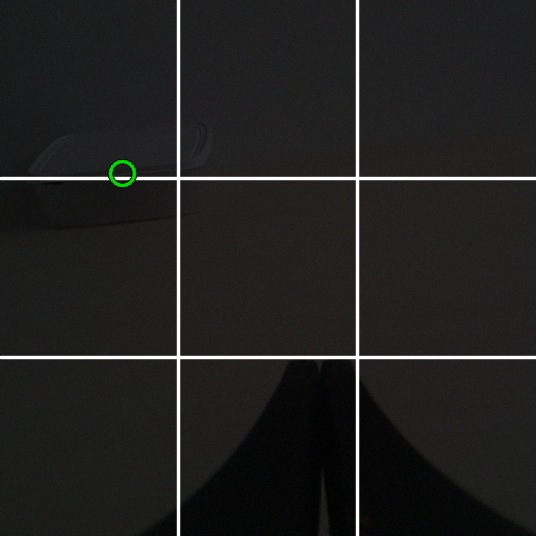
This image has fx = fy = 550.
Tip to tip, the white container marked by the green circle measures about 0.176 metres.
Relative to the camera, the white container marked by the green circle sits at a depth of 0.558 metres.
